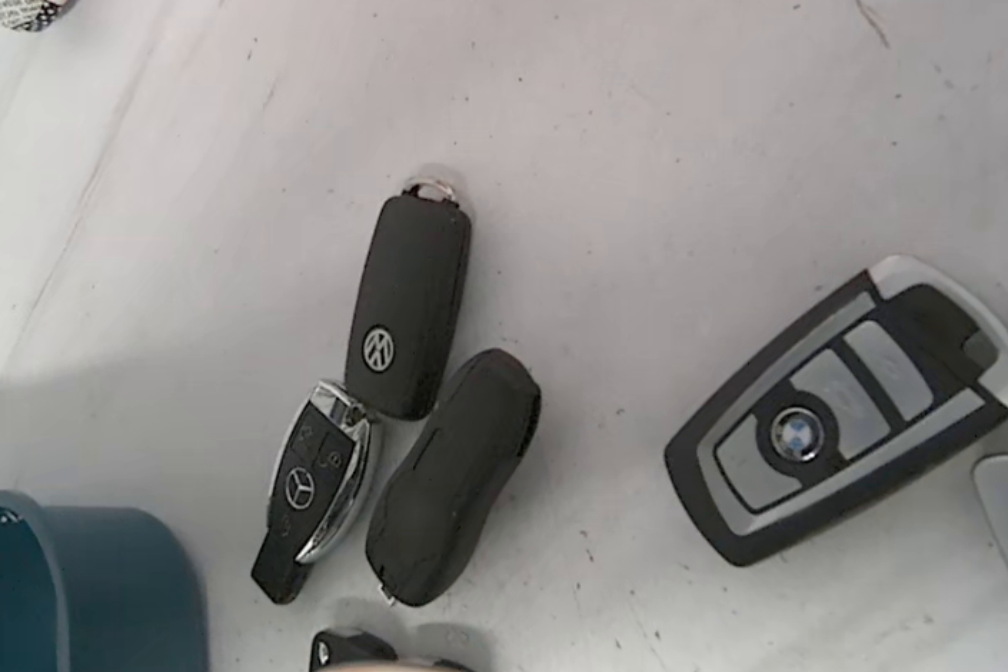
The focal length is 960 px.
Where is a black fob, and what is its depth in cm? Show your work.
Pixel: (439, 498)
Opposite edges: (390, 596), (513, 357)
Apparent size = √((513 - 390)² + (596 - 357)²) = 269 px
Real size ≈ 7.9 cm
Depth = focal length × real size / apparent size = 960 × 7.9 / 269 = 28.2 cm
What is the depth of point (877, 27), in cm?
22.3
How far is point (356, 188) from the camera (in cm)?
33.5
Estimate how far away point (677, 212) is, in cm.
25.4
